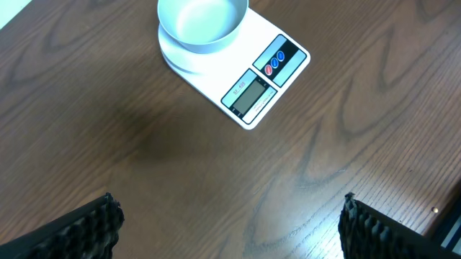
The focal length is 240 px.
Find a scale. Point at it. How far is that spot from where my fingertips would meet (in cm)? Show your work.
Where the fingertips would meet: pixel (230, 212), depth ≈ 9.5 cm
Scale: pixel (242, 75), depth ≈ 34.3 cm
Ahead = object depth - fingertip depth = 34.3 - 9.5 = 24.8 cm
Right of the fingertips ≈ 1.5 cm
Down from the fingertips ≈ -11.3 cm
Total distance = √(ahead² + right² + down²) = √(24.8² + 1.5² + (-11.3)²) = 27.3 cm
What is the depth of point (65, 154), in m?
0.36
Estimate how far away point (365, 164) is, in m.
0.33
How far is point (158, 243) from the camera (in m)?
0.32
